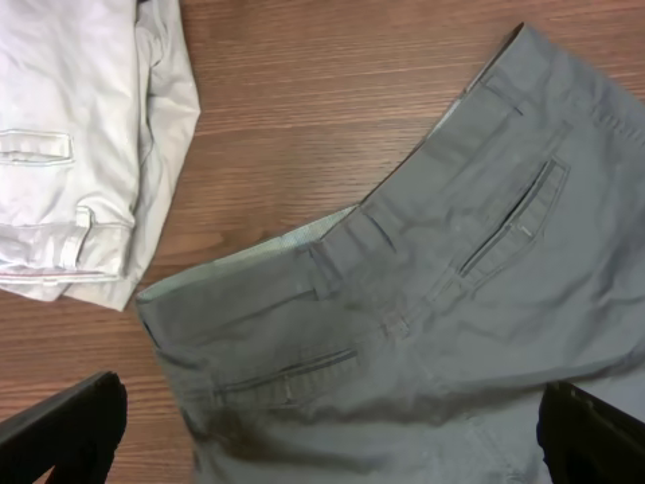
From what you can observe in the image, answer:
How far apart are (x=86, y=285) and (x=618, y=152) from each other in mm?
478

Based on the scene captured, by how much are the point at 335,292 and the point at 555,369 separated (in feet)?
0.665

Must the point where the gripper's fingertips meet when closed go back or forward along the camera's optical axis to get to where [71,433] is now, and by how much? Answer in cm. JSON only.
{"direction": "back", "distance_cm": 1.7}

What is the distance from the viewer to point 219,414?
37.5 centimetres

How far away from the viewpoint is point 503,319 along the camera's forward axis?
0.377 meters

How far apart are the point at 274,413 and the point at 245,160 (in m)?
0.222

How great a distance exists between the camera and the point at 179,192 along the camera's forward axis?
1.279 feet

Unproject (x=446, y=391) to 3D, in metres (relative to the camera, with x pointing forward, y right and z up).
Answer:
(0.372, 0.107, -0.129)

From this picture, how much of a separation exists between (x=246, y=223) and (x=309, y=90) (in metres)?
0.131

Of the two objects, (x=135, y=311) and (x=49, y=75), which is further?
(x=135, y=311)

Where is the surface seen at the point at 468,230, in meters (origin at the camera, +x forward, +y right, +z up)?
(0.380, 0.128, 0.010)

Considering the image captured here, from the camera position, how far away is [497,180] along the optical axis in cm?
38.0

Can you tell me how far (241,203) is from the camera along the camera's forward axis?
15.27 inches

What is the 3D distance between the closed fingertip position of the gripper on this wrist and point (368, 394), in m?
0.301

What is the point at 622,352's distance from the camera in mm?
371

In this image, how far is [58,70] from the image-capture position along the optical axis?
32.8cm

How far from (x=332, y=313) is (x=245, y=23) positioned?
270 millimetres

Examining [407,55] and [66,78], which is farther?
[407,55]

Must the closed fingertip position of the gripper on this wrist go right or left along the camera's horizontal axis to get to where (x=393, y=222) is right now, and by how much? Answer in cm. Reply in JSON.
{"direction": "right", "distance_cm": 6.0}

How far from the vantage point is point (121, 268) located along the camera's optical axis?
347 mm

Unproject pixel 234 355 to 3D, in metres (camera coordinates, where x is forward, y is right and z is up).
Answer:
(0.384, -0.077, -0.099)

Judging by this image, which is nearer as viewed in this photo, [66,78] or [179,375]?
[66,78]

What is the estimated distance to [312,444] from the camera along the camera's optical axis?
366 mm

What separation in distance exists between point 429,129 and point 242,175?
0.170 meters

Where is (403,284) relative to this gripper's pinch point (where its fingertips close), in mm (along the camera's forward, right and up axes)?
(286, 69, -3)
